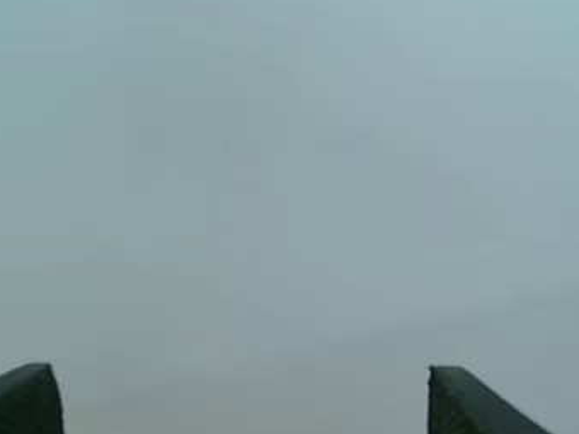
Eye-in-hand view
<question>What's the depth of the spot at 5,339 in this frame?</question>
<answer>That's 48.4 cm.</answer>
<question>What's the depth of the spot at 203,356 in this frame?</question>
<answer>That's 44.3 cm.</answer>
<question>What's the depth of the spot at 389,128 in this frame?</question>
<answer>That's 33.5 cm.</answer>
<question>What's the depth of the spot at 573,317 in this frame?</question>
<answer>That's 36.2 cm.</answer>
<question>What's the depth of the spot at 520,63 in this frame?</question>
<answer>That's 30.5 cm.</answer>
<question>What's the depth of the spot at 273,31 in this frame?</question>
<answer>That's 32.6 cm.</answer>
